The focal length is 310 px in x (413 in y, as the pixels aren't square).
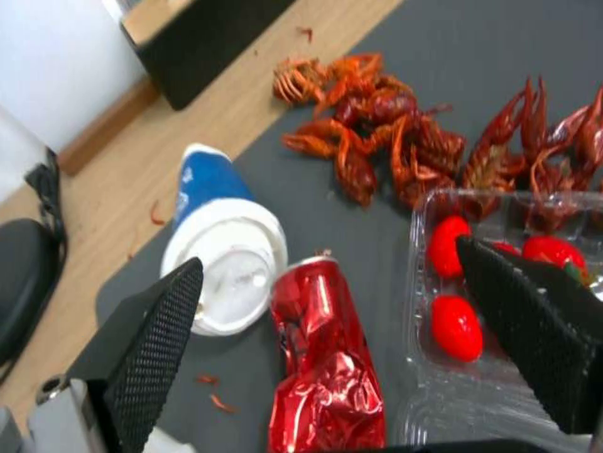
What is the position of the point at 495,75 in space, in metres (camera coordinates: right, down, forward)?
(0.197, -0.119, 0.311)

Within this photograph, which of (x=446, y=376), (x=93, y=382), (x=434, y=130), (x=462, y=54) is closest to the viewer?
(x=93, y=382)

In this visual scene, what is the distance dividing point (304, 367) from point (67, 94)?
1.421ft

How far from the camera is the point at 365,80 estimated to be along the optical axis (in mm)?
306

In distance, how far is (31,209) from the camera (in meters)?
0.438

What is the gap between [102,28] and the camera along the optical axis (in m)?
0.387

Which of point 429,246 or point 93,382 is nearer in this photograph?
point 93,382

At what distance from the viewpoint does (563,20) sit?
31.6cm

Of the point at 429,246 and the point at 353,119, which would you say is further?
the point at 353,119

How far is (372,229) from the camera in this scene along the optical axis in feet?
0.877

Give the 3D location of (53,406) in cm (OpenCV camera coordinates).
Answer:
(-5.1, 2.7, 6.1)

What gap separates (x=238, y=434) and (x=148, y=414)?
0.170 m

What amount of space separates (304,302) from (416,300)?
3.22 inches

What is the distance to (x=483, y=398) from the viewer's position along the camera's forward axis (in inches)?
7.30

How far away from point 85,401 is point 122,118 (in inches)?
18.32

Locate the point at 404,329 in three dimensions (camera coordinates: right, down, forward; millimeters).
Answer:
(70, 52, 214)

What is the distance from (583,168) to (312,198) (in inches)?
8.28

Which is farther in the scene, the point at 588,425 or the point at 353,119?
the point at 353,119

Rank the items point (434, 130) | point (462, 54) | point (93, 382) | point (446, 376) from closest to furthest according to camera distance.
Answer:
point (93, 382) < point (446, 376) < point (434, 130) < point (462, 54)

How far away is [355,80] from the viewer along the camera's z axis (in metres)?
0.309

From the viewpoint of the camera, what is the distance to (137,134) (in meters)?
0.435

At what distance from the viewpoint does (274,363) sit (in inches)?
9.61

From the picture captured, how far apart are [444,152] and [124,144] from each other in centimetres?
41.8
